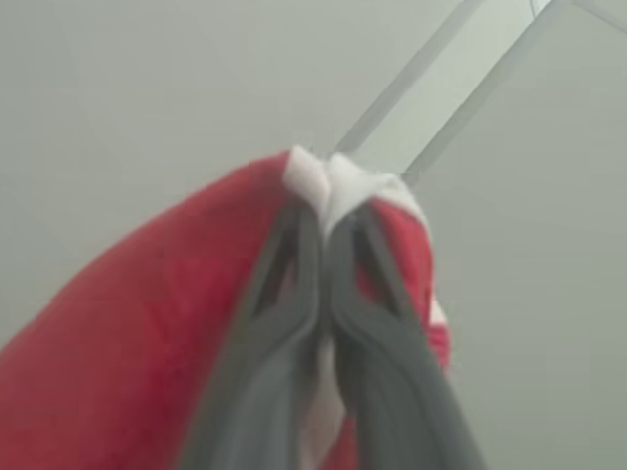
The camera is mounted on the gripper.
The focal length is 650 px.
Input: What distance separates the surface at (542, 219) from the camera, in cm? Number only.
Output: 80.4
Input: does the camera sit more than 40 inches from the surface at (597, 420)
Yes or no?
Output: no
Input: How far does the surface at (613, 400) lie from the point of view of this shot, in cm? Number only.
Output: 72.6
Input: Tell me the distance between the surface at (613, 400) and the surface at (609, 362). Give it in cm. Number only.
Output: 4.0
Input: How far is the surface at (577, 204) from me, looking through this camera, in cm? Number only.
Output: 79.3
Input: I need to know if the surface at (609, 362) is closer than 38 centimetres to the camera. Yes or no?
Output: no
